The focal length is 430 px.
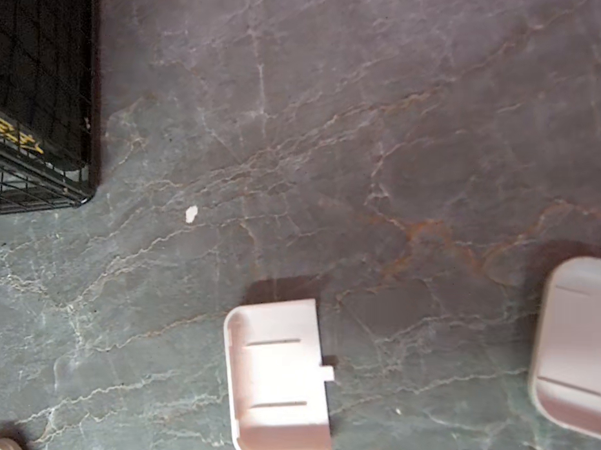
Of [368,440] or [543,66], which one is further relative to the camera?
[543,66]

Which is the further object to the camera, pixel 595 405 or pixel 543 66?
pixel 543 66

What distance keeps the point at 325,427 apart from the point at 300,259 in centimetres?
6.3

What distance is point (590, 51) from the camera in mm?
198

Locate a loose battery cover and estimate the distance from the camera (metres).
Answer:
(277, 383), 0.172 metres

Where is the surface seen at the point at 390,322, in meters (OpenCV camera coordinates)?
(0.033, 0.036, 0.180)

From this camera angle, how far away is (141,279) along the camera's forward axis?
0.603 feet

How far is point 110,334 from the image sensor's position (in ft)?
0.590

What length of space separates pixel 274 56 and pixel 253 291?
0.326ft

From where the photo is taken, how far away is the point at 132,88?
20.0 centimetres

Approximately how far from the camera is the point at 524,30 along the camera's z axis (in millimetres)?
200

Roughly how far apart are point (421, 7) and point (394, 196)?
0.078m

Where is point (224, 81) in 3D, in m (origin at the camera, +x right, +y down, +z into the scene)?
(-0.036, -0.061, 0.199)

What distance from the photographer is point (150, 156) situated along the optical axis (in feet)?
0.635

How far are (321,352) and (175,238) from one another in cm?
7.7

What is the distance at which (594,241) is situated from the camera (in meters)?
0.185

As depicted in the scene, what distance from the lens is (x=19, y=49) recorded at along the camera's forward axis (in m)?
0.142

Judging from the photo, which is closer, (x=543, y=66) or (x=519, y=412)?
(x=519, y=412)
